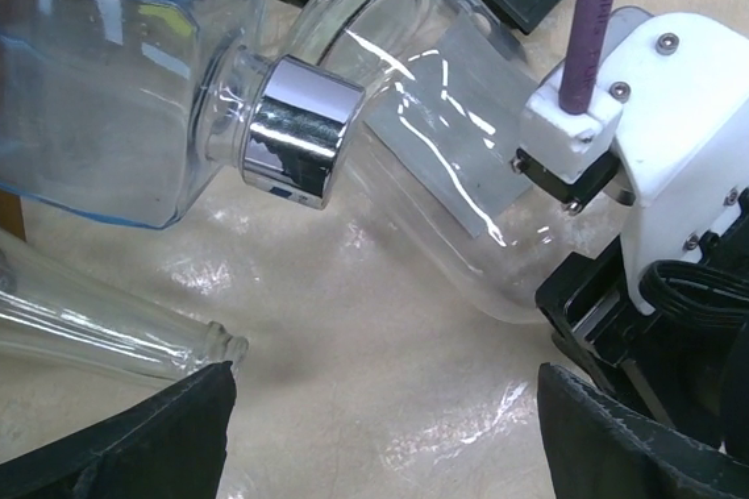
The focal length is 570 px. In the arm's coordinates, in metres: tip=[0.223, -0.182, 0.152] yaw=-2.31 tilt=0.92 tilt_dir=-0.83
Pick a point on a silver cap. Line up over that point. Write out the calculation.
Silver cap: pixel (307, 103)
Spot straight below the gripper: (362, 351)
Error right in the image: about -0.020 m
Error up in the image: about 0.064 m
Image right, in the arm's axes = (cos(yaw), sin(yaw)) = (cos(-2.31), sin(-2.31)) = (-0.674, -0.739)
Image up, in the arm's axes = (-sin(yaw), cos(yaw)) = (0.739, -0.674)
Move = error right * image right + error up * image up = -0.020 * (-0.674, -0.739) + 0.064 * (0.739, -0.674) = (0.061, -0.028) m
Goal = tip + move = (0.223, -0.182) + (0.061, -0.028) = (0.284, -0.210) m
Distance to move = sqrt(0.061^2 + (-0.028)^2) = 0.067 m
Already lined up (within 0.02 m)? 0.067 >= 0.02, so no
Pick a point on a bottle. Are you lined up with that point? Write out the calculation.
Bottle: pixel (71, 79)
Spot straight below the gripper: (362, 351)
Error right in the image: about -0.071 m
Error up in the image: about 0.065 m
Image right, in the arm's axes = (cos(yaw), sin(yaw)) = (cos(-2.31), sin(-2.31)) = (-0.674, -0.739)
Image up, in the arm's axes = (-sin(yaw), cos(yaw)) = (0.739, -0.674)
Move = error right * image right + error up * image up = -0.071 * (-0.674, -0.739) + 0.065 * (0.739, -0.674) = (0.096, 0.009) m
Goal = tip + move = (0.223, -0.182) + (0.096, 0.009) = (0.319, -0.173) m
Distance to move = sqrt(0.096^2 + 0.009^2) = 0.096 m
Lined up (within 0.02 m)? 0.096 >= 0.02, so no
